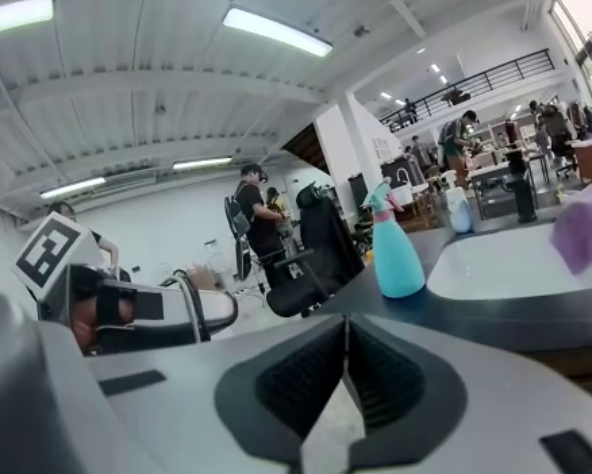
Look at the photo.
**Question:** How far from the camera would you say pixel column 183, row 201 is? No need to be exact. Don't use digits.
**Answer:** Four hundred fifty-two centimetres

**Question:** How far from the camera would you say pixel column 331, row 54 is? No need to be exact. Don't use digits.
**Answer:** Two hundred seven centimetres

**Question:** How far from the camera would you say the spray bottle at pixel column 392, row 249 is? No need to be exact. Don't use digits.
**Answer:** Thirty-one centimetres

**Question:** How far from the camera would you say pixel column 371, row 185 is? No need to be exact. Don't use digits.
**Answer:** Three hundred six centimetres

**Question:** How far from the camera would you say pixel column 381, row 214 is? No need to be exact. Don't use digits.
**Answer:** Thirty-two centimetres

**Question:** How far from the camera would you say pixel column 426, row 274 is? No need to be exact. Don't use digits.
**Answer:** Thirty-five centimetres

